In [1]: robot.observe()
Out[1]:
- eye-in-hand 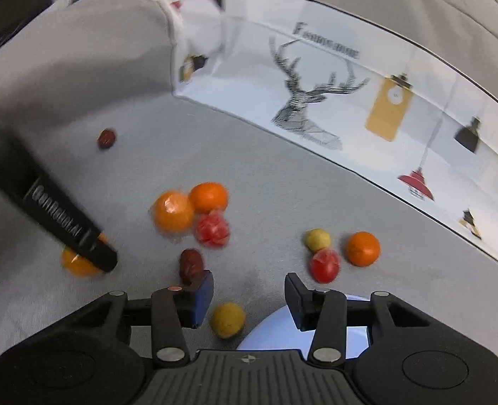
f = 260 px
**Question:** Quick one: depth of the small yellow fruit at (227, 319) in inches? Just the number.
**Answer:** 7.2

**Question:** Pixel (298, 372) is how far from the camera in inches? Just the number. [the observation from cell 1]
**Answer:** 2.0

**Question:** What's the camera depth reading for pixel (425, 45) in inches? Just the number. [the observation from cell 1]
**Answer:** 13.4

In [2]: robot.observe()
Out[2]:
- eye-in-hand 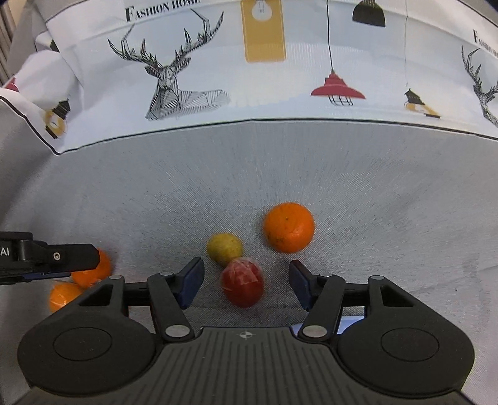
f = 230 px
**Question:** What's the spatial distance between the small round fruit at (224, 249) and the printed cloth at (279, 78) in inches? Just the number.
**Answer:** 10.3

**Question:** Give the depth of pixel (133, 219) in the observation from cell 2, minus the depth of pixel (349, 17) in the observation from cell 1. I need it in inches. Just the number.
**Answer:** -6.7

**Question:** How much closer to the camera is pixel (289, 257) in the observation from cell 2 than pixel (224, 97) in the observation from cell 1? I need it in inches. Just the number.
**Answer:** 10.9

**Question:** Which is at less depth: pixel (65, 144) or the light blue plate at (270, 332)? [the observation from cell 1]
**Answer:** light blue plate at (270, 332)

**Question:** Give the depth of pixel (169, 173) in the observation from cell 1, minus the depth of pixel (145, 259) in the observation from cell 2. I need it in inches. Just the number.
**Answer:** 4.4

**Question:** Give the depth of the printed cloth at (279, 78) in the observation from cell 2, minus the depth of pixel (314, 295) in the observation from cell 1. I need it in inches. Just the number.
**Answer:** 7.9

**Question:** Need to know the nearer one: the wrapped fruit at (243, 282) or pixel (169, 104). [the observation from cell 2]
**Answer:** wrapped fruit at (243, 282)

